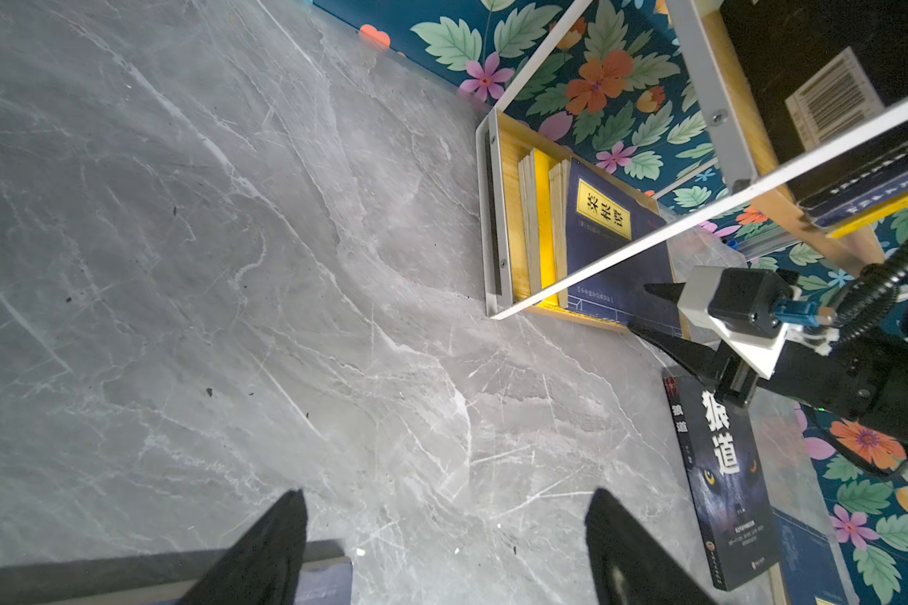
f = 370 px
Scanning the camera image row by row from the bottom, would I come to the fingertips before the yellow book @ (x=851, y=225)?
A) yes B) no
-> A
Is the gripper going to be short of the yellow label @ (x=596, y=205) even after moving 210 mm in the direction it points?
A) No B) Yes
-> B
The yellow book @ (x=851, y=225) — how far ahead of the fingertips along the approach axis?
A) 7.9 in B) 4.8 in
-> B
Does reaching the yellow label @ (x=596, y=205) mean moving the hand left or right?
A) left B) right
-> B
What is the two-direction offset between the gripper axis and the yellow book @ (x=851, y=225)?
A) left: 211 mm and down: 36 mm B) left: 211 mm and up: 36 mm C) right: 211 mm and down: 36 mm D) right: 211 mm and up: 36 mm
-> D
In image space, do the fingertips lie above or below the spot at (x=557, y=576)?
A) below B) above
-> B
